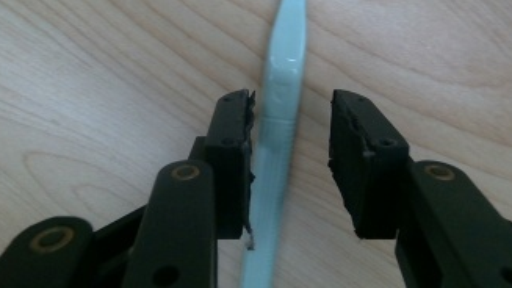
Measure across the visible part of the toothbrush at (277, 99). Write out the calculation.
True size ≈ 1.3 cm
Opposite edges: (262, 98), (299, 102)
Size in pixels = √((299 - 262)² + (102 - 98)²) = 37 px
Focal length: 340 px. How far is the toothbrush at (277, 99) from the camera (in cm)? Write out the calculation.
Distance = focal length · true size / size in pixels = 340 · 1.3 / 37 = 11.9 cm
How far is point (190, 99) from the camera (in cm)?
12.0
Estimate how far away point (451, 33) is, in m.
0.114
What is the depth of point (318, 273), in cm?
13.7
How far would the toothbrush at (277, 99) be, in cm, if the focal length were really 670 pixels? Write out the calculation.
Distance = focal length · true size / size in pixels = 670 · 1.3 / 37 = 23.5 cm
